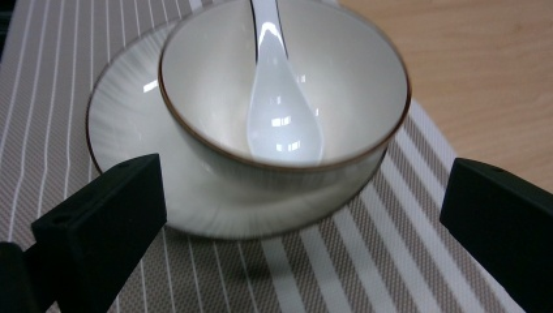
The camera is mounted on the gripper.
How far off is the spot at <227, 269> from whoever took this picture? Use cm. 15 centimetres
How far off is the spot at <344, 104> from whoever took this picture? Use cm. 16 centimetres
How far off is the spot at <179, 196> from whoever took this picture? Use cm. 15 centimetres
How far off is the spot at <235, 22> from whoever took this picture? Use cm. 16 centimetres
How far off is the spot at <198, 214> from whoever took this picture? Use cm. 14 centimetres
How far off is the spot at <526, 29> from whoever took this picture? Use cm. 29 centimetres
